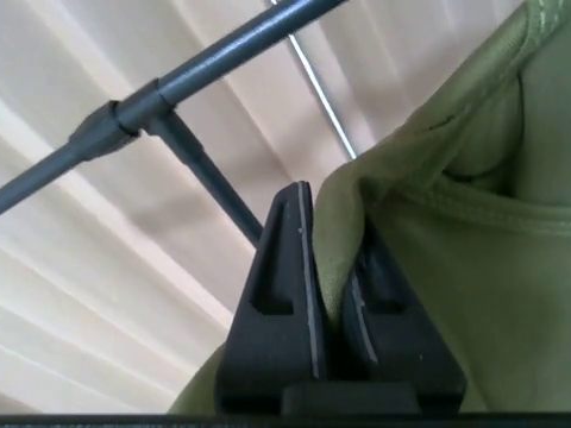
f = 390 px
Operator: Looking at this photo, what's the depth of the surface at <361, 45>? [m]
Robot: 0.484 m
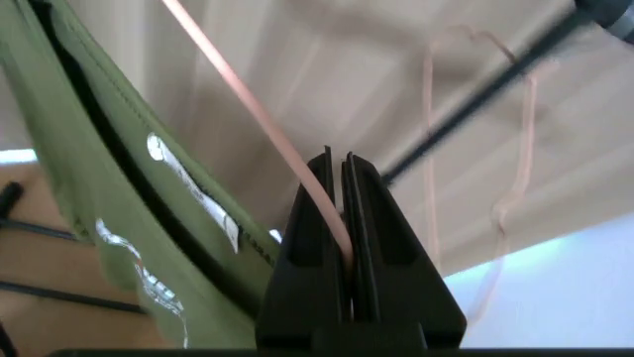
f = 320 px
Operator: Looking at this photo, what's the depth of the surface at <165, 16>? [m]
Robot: 0.544 m
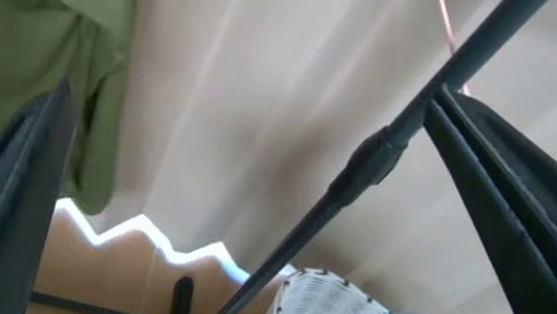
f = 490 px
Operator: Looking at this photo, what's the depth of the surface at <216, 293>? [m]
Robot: 1.109 m
